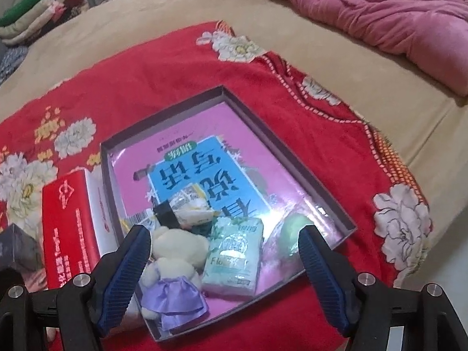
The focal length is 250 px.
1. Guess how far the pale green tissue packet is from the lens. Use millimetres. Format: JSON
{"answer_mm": 236}
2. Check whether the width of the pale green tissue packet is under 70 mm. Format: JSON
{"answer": true}
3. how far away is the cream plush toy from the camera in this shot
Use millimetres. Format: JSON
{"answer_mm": 237}
